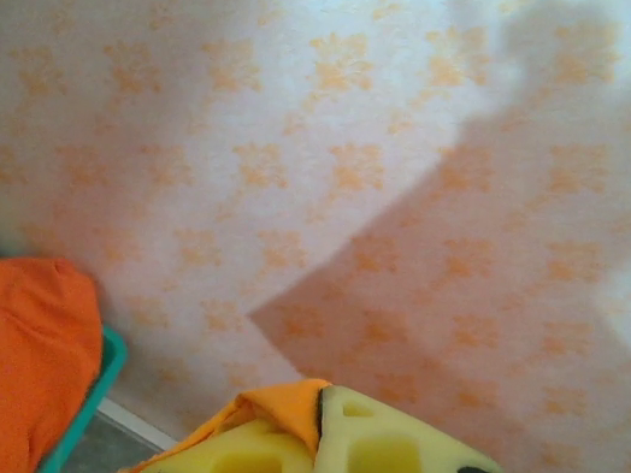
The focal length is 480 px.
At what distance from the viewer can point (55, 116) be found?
1.504 feet

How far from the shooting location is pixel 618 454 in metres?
0.56

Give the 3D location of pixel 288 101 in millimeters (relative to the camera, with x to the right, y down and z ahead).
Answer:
(-24, -119, 418)

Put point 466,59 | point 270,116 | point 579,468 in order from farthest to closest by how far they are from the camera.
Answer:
point 579,468
point 270,116
point 466,59

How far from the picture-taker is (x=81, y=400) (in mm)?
501

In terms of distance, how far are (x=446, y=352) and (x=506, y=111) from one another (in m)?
0.27

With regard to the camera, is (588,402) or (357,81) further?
(588,402)

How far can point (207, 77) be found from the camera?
418mm

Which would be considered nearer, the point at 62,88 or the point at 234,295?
the point at 62,88

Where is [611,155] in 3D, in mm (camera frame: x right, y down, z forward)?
(248, -68, 398)

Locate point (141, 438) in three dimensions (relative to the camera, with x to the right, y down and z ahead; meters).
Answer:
(-0.234, 0.272, 0.627)

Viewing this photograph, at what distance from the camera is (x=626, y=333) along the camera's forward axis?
0.48m

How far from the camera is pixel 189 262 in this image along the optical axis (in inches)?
20.51

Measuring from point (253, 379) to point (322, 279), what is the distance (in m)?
0.18

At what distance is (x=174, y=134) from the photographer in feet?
1.47

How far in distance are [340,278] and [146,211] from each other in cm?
21.7

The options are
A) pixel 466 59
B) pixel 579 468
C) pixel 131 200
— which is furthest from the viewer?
pixel 579 468

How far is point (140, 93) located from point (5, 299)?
0.26 metres

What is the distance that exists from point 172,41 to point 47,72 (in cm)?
13.2

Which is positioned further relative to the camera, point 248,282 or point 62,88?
point 248,282

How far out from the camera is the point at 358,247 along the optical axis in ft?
1.57

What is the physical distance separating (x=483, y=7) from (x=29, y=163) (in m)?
0.46

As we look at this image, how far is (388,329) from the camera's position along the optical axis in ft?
1.72
